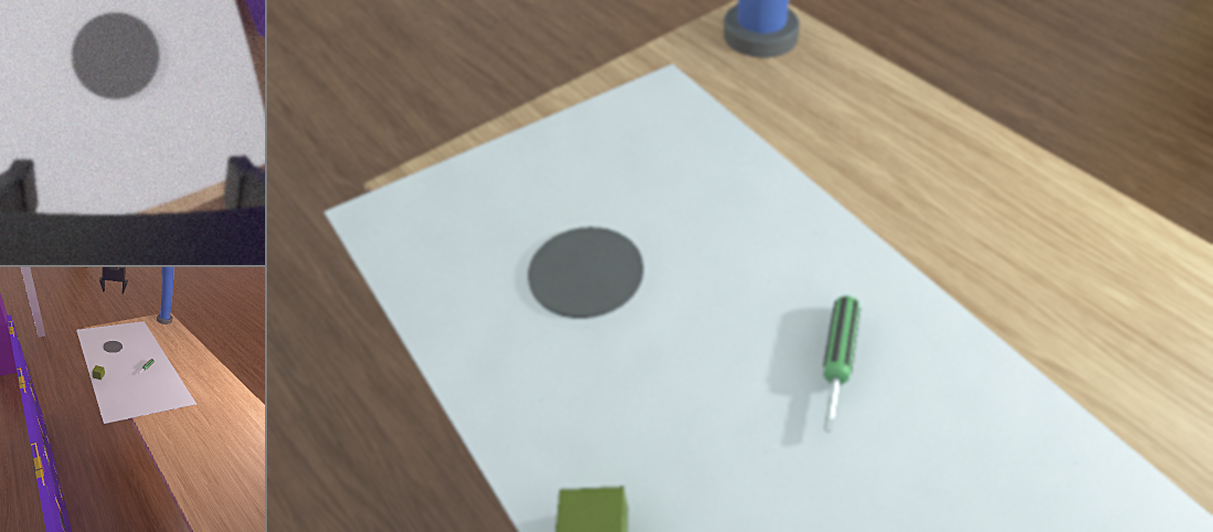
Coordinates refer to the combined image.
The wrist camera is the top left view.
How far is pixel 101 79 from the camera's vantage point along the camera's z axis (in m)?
0.40

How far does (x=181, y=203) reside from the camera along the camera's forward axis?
18.53 inches

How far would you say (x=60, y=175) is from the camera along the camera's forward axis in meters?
0.44

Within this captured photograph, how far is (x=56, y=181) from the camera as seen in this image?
0.44 m

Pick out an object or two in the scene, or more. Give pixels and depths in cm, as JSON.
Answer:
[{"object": "coaster", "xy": [116, 55], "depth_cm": 38.9}]

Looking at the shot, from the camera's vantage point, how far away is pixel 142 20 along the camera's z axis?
0.38 m

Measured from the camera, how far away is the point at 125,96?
0.41 metres
